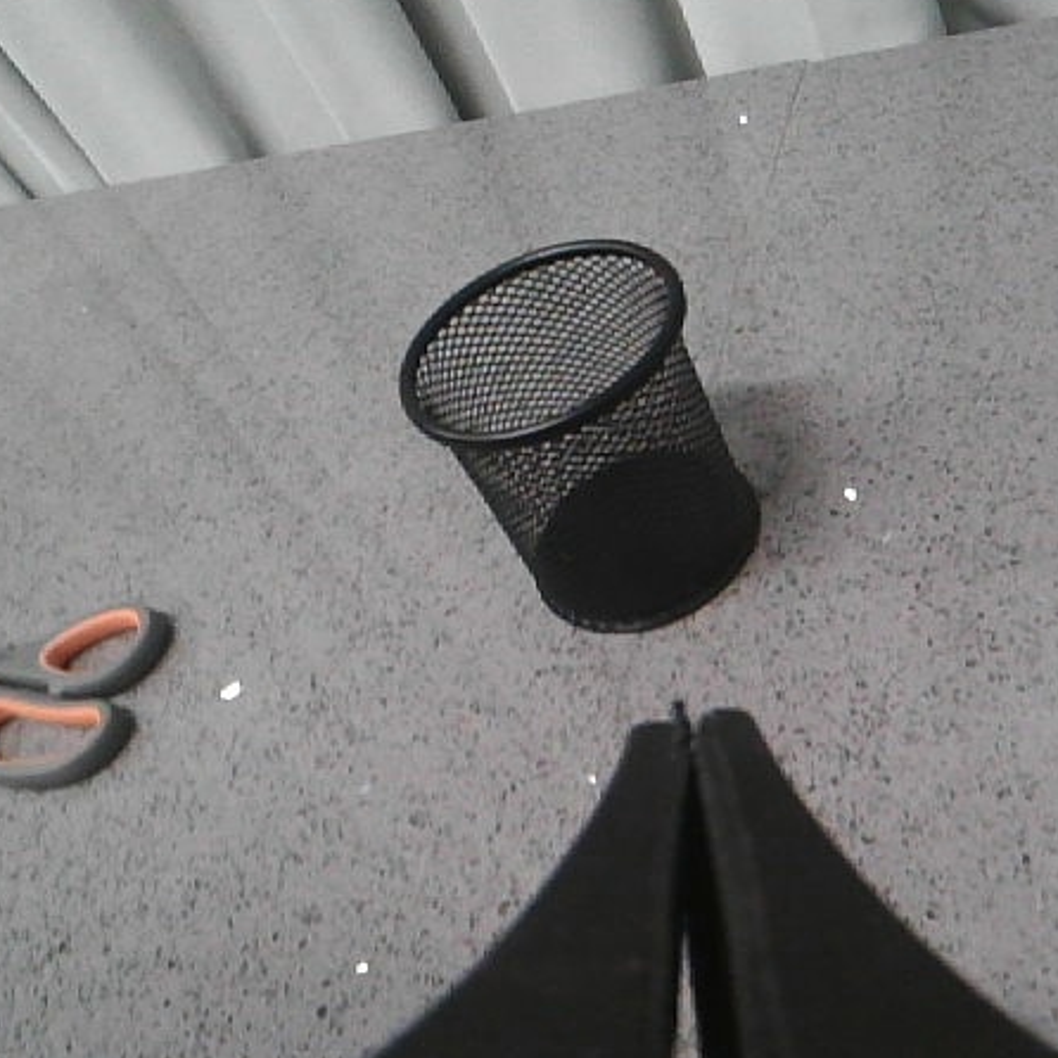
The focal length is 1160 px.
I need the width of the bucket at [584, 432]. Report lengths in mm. 73 millimeters
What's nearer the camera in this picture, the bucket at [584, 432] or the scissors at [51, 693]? the bucket
